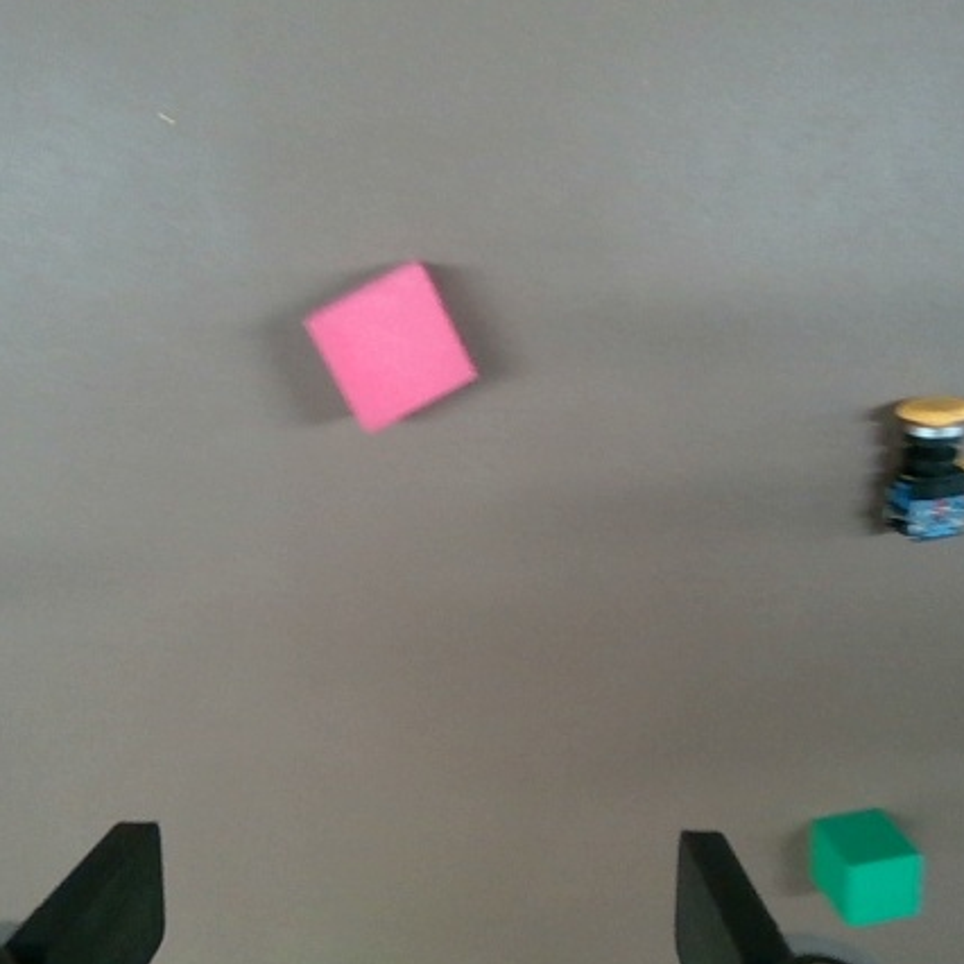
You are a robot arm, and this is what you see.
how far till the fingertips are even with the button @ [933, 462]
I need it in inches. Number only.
13.2

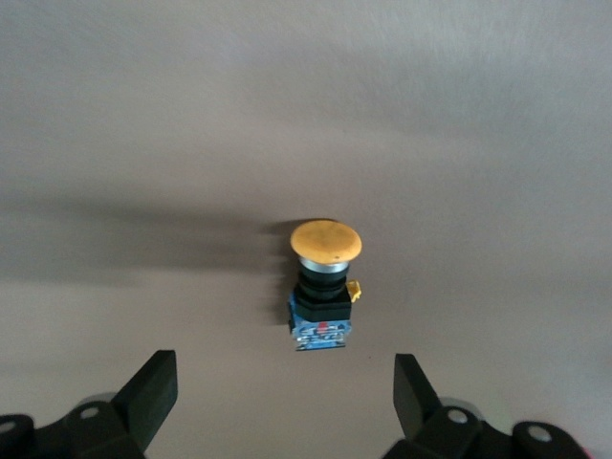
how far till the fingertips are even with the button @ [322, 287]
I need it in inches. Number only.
1.8

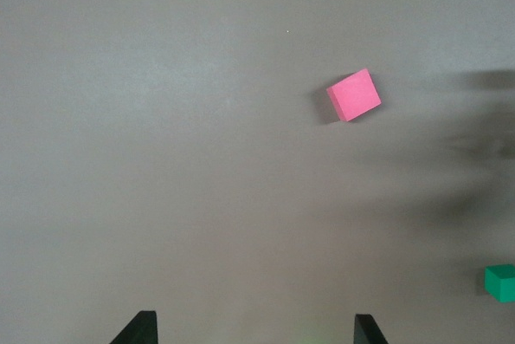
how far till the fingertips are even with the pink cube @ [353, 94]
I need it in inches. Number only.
14.6

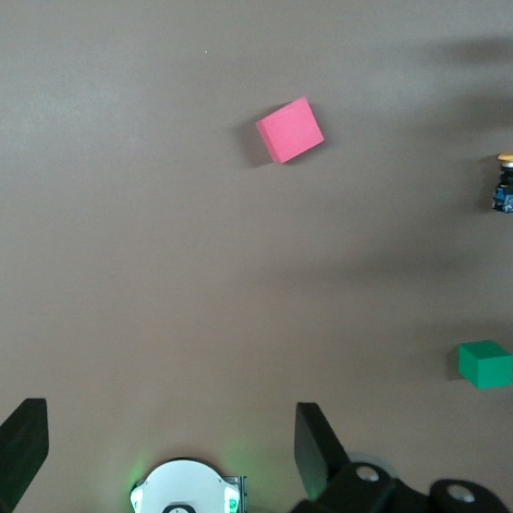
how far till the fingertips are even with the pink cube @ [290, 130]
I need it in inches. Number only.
14.6

